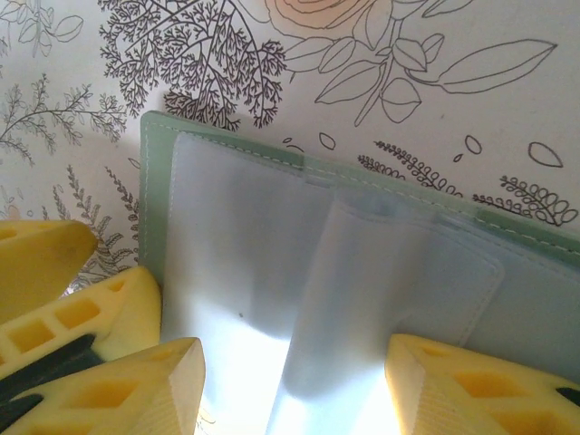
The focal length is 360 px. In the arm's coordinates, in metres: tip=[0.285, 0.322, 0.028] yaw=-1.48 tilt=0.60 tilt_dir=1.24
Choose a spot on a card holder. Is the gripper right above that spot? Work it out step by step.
Card holder: at (294, 269)
Spot straight below the gripper: (315, 334)
Gap right in the picture ≈ -0.007 m
Gap up in the picture ≈ 0.019 m
Picture right, in the arm's axes = (cos(yaw), sin(yaw)) = (cos(-1.48), sin(-1.48)) = (0.091, -0.996)
Picture up, in the arm's axes = (-sin(yaw), cos(yaw)) = (0.996, 0.091)
Move = gap right × picture right + gap up × picture up = -0.007 × (0.091, -0.996) + 0.019 × (0.996, 0.091) = (0.018, 0.009) m
Target = tip + move = (0.285, 0.322) + (0.018, 0.009) = (0.303, 0.331) m
Length of the move = √(0.018² + 0.009²) = 0.02012 m
Lined up (within 0.02 m)? 0.02012 ≥ 0.02, so no
